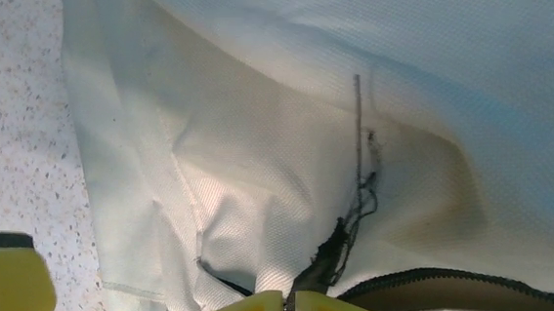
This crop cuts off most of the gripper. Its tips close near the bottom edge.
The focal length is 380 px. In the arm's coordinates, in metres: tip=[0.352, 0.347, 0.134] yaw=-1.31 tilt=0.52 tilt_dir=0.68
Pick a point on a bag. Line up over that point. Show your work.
Bag: pixel (448, 0)
Spot straight below the gripper: (315, 269)
Gap right in the image ≈ 0.042 m
Gap up in the image ≈ 0.083 m
Image right, in the arm's axes = (cos(yaw), sin(yaw)) = (cos(-1.31), sin(-1.31)) = (0.258, -0.966)
Image up, in the arm's axes = (-sin(yaw), cos(yaw)) = (0.966, 0.258)
Move = gap right · image right + gap up · image up = 0.042 · (0.258, -0.966) + 0.083 · (0.966, 0.258) = (0.091, -0.019) m
Target = tip + move = (0.352, 0.347) + (0.091, -0.019) = (0.443, 0.328) m
Distance to move = √(0.091² + (-0.019)²) = 0.093 m
Lined up already (within 0.02 m)? 0.093 ≥ 0.02, so no
